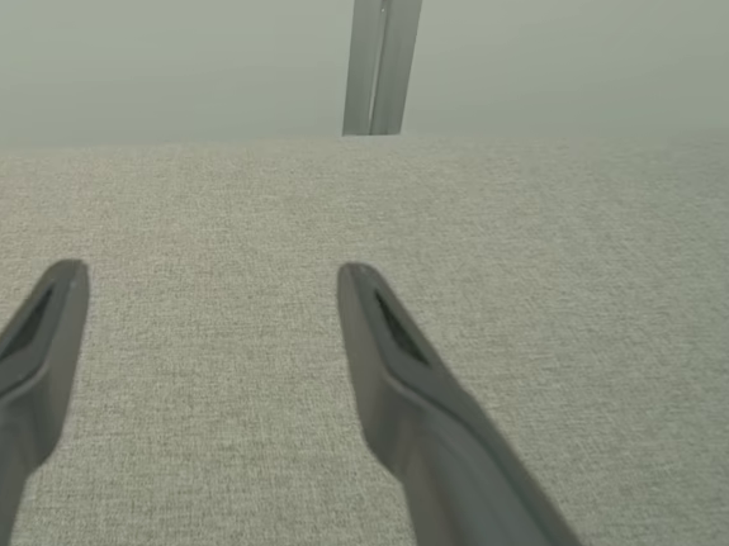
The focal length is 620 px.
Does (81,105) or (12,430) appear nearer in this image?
(12,430)

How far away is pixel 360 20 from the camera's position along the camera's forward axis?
0.73 metres

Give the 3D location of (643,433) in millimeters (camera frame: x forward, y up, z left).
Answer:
(265, -59, -99)

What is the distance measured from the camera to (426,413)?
8.5cm

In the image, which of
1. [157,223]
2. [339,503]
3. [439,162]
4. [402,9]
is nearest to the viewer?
[339,503]

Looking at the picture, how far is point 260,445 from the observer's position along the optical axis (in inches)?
9.08

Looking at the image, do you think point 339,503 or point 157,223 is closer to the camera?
point 339,503

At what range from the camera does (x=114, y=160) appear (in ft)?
1.38

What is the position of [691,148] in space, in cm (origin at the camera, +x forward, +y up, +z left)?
(51.5, 9.0, -22.8)

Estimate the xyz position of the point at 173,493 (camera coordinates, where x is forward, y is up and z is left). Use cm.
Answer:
(20.9, -7.7, 6.5)

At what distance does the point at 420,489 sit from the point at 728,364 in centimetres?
26.0

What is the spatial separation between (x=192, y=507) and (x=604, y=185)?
0.33 metres

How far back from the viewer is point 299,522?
211 mm

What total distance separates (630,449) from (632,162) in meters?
0.27

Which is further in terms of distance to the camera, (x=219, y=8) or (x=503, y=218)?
(x=219, y=8)

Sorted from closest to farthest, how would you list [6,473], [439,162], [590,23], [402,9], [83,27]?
[6,473] < [439,162] < [83,27] < [402,9] < [590,23]

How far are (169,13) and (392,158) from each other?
1.267 feet

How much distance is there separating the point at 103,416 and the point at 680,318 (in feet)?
0.84

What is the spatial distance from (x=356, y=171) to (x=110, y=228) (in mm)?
170

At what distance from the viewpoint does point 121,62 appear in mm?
682

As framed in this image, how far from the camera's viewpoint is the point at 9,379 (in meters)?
0.07

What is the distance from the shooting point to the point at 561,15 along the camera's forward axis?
2.576 feet

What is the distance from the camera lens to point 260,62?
72.7 centimetres
